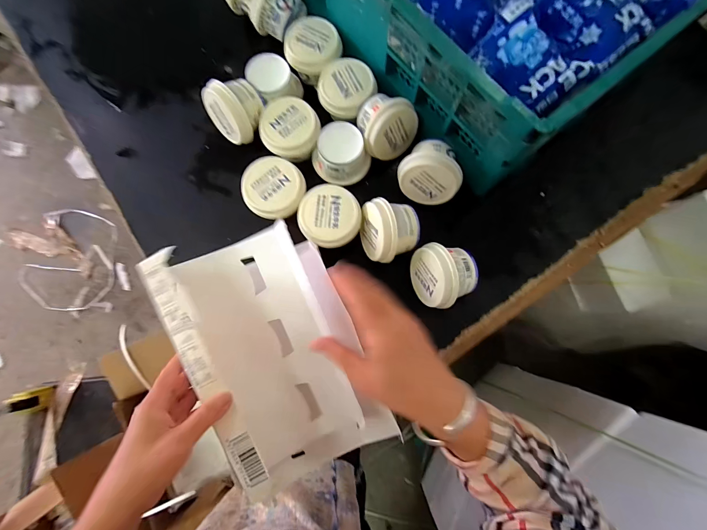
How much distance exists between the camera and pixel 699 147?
495 mm

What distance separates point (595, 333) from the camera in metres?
0.819

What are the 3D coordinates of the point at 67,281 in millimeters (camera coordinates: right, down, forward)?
(-1182, 68, 1262)

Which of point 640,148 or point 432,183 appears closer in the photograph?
point 432,183

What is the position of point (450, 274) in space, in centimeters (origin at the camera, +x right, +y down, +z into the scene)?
(11.8, 1.2, 37.4)

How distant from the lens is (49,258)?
134.2 centimetres

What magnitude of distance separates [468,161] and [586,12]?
0.187m

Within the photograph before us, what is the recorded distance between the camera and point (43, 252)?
1.316 m

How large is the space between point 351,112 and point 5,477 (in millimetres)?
1856

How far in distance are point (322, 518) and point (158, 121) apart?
2.352 feet

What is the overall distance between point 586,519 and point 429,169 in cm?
38.9

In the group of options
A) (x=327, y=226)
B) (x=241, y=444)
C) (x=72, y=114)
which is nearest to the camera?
(x=241, y=444)

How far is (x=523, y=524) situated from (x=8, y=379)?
1799 millimetres

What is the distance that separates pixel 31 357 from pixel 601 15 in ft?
6.357

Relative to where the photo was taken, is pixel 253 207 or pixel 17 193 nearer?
pixel 253 207

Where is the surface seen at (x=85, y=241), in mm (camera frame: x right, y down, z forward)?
(-1167, -105, 1329)

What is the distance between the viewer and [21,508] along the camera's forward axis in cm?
81.2

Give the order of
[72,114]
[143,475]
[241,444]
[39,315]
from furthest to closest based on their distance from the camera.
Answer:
[39,315] > [72,114] > [241,444] > [143,475]

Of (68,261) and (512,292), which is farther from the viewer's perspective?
(68,261)

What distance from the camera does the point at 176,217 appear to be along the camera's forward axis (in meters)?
0.477

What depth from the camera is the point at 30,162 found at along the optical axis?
1400 mm

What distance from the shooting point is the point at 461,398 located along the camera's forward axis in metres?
0.267

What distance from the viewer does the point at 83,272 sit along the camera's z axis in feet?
4.176
